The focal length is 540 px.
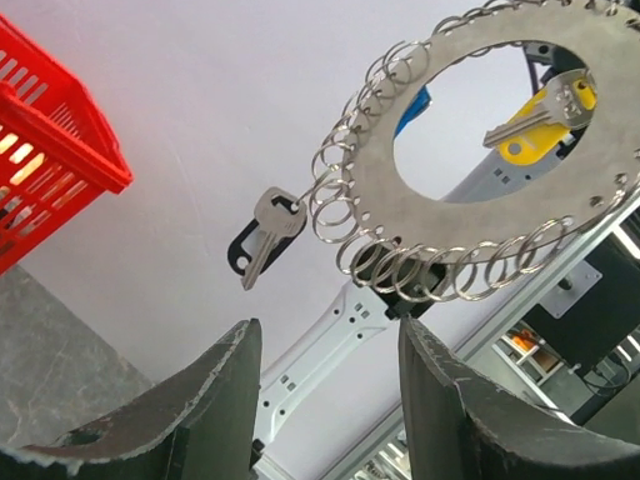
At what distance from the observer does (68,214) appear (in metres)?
0.582

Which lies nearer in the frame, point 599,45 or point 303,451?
point 599,45

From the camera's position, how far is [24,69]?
741 mm

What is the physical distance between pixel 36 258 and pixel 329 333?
20.14 inches

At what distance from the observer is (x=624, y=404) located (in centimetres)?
467.2

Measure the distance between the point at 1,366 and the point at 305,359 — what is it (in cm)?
32.9

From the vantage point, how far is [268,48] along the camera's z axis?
80.7cm

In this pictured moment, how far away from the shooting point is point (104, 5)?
2.593ft

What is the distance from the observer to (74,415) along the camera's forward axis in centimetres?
60.7

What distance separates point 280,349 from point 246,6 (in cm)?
51.6

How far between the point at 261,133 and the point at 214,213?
0.140 meters

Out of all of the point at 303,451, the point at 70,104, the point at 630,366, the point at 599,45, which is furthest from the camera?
the point at 630,366

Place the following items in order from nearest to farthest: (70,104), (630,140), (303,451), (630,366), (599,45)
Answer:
(630,140)
(599,45)
(70,104)
(303,451)
(630,366)

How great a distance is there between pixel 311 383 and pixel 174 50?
533 mm

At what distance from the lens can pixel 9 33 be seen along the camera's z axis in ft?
2.326

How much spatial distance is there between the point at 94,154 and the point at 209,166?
284 millimetres

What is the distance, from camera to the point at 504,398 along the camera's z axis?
0.296 ft

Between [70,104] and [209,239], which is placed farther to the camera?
[209,239]

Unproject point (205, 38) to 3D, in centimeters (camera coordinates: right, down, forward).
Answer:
(-16.5, -29.3, 80.1)

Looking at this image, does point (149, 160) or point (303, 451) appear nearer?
point (149, 160)

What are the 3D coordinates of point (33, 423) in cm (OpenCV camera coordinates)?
(-29.3, 18.8, 54.9)

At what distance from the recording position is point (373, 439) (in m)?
0.866

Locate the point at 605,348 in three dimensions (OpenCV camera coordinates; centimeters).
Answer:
(50.8, 19.3, 93.3)
